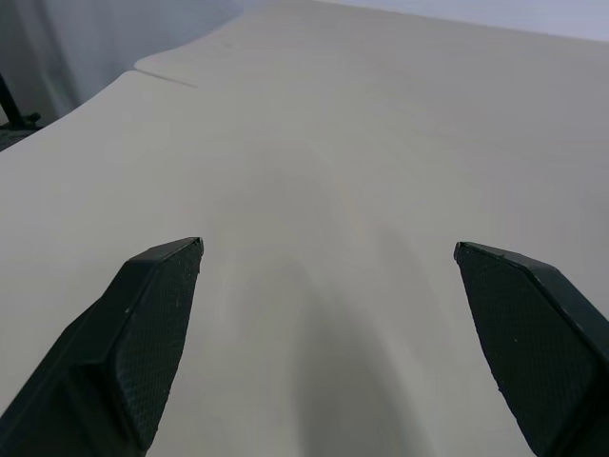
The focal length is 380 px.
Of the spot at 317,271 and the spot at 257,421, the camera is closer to the spot at 257,421.
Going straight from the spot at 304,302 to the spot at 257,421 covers 1.8 inches.
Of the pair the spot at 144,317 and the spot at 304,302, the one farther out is the spot at 304,302.
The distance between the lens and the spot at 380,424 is 4.5 inches.
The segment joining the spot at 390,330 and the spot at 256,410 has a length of 2.2 inches.
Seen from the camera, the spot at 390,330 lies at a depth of 5.4 inches.
